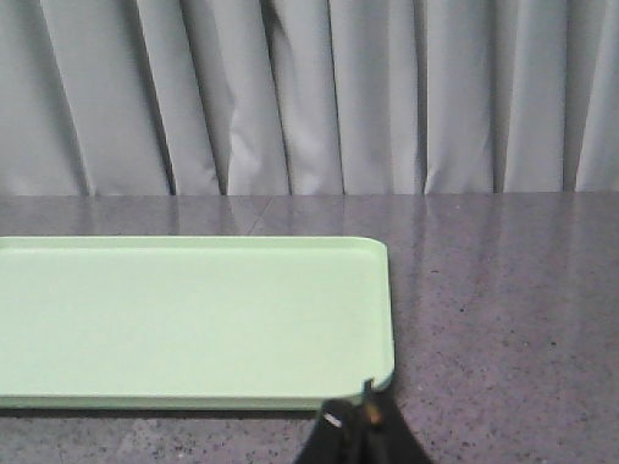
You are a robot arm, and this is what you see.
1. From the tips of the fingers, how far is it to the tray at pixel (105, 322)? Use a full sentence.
The separation between the fingertips and the tray at pixel (105, 322) measures 33 centimeters.
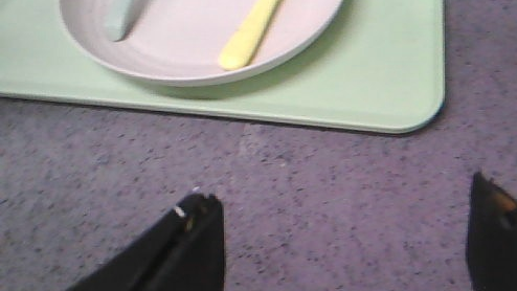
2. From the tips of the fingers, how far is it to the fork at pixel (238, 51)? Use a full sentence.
The separation between the fingertips and the fork at pixel (238, 51) measures 27 centimeters.
